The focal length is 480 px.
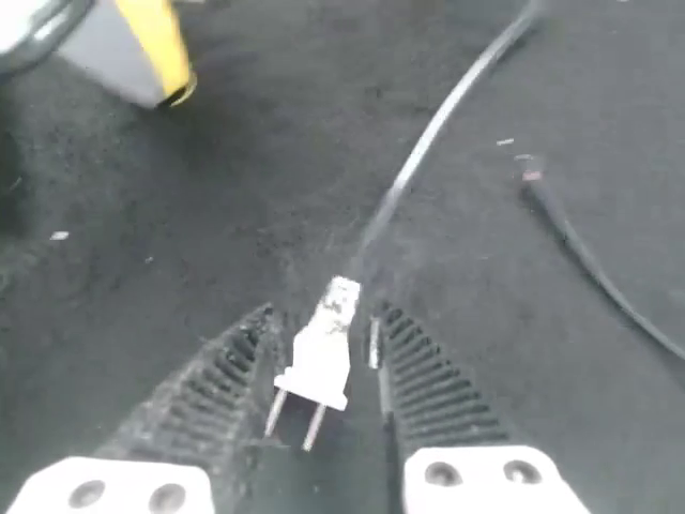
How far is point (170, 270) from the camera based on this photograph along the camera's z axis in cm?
15.1

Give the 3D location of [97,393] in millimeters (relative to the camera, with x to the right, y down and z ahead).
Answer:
(-71, 43, 146)

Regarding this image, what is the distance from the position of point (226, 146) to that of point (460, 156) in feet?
0.267

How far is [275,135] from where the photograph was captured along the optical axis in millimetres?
159

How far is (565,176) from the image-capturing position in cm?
18.2

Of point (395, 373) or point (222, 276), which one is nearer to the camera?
point (395, 373)

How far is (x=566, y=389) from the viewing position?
0.587ft

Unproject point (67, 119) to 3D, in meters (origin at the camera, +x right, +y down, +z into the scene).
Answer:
(-0.080, -0.039, 0.146)

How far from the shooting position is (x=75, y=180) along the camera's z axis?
146 millimetres

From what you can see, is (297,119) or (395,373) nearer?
(395,373)

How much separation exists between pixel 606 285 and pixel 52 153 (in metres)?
0.194

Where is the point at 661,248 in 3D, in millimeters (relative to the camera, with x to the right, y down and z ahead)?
(127, -1, 190)

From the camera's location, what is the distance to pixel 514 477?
0.251ft

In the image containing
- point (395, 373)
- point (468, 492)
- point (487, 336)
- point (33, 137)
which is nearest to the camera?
point (468, 492)

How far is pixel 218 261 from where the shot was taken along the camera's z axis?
15.5cm

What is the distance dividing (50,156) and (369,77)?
103mm

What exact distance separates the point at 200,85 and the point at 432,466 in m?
0.129

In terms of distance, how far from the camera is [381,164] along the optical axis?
0.547 ft

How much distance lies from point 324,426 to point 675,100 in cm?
18.6

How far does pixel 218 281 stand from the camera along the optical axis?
0.155 m

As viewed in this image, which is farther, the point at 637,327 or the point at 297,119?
the point at 637,327

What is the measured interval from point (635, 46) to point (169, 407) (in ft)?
0.685

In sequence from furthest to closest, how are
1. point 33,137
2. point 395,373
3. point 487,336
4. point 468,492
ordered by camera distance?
1. point 487,336
2. point 33,137
3. point 395,373
4. point 468,492
